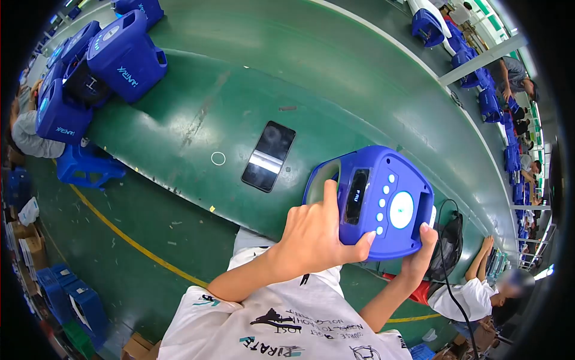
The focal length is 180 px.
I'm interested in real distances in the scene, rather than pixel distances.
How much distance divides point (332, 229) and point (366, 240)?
50mm

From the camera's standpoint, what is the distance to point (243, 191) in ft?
1.415

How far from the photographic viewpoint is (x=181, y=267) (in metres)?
1.133

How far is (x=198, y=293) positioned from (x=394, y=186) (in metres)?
0.397

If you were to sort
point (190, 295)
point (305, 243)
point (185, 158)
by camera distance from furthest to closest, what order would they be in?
point (185, 158) → point (190, 295) → point (305, 243)

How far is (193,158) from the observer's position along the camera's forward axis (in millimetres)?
419

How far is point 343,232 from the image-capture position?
0.225 m

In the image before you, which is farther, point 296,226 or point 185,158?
point 185,158

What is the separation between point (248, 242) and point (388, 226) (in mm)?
468

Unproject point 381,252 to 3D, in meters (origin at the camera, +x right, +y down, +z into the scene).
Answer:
(0.134, 0.093, 0.214)

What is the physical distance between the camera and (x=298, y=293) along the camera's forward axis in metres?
0.382

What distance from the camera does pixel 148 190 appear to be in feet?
3.521

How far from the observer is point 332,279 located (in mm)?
486

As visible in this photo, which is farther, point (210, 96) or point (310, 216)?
point (210, 96)

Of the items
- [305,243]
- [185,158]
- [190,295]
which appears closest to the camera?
[305,243]

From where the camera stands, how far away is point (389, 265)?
47.4 cm

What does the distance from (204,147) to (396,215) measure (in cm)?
43.1

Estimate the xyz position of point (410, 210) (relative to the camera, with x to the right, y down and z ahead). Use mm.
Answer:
(189, 39, 225)

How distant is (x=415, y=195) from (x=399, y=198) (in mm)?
40

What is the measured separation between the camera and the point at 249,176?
1.392ft

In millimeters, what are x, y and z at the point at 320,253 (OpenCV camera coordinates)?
(48, 90, 223)

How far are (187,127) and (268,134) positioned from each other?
22.0 cm
